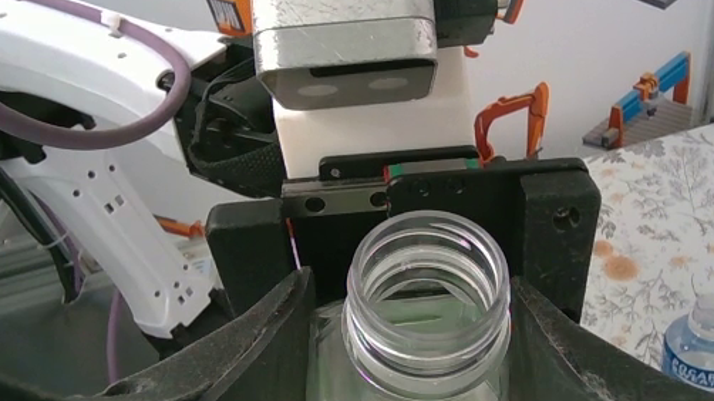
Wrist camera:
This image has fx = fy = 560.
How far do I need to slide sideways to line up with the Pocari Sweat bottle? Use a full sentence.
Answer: Relative to the jaws, the side-to-side position of the Pocari Sweat bottle is 22.1 centimeters to the right.
